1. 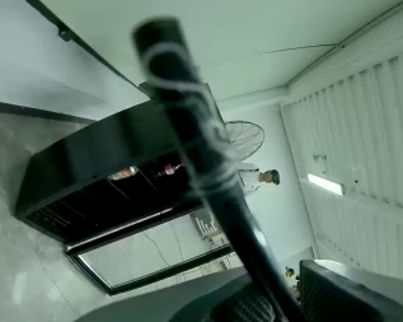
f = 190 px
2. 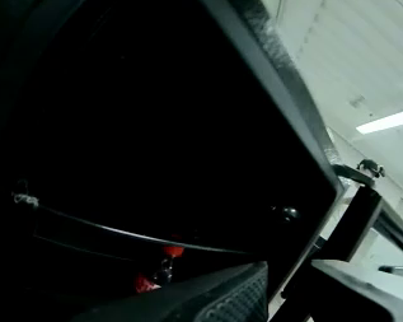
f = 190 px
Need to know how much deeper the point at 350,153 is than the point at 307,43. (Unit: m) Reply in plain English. About 0.92 metres.
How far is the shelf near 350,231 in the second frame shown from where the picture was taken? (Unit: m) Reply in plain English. The shelf near 350,231 in the second frame shown sits about 0.20 metres away.
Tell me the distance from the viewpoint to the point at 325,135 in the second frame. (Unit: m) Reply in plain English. 0.16 metres from the camera.
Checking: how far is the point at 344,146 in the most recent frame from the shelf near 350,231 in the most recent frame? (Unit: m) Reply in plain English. Roughly 3.82 metres in a straight line.
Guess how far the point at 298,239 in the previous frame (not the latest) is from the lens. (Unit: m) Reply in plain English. The depth is 4.29 metres.
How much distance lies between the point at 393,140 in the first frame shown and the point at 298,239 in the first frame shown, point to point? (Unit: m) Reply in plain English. About 3.81 metres.
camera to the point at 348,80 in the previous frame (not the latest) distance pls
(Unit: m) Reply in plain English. Roughly 1.80 metres from the viewpoint.
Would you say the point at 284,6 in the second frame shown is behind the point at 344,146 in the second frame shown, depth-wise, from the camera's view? No
